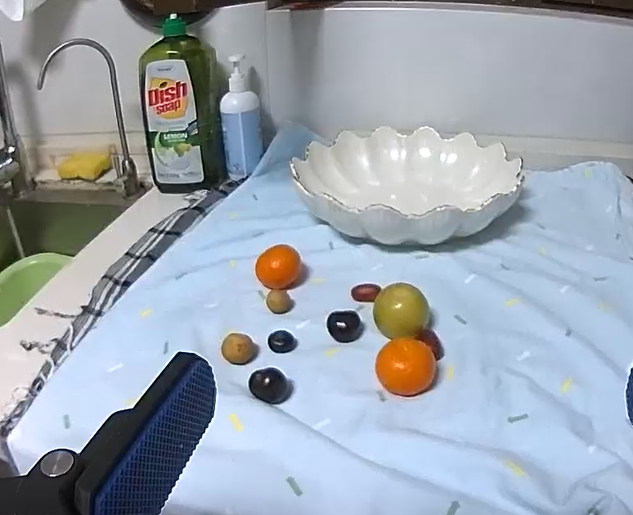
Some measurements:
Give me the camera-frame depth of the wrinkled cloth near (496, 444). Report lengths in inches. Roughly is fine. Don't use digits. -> twelve inches
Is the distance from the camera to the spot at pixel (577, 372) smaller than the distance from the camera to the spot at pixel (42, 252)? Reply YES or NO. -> YES
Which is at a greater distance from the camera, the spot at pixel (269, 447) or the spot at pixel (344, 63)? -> the spot at pixel (344, 63)
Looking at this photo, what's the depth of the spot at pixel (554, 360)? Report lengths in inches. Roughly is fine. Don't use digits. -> fifteen inches
